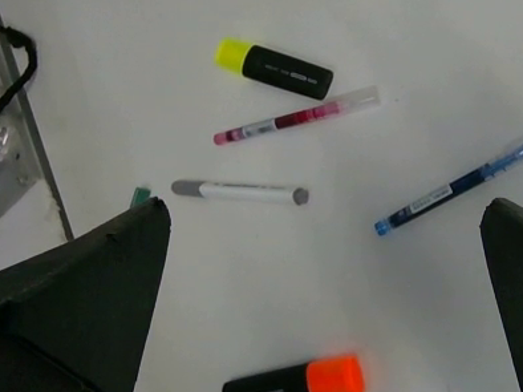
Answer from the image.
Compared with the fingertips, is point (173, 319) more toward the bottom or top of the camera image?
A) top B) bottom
B
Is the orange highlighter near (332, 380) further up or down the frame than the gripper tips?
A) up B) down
B
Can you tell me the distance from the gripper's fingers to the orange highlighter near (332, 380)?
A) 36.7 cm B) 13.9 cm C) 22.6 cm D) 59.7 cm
C
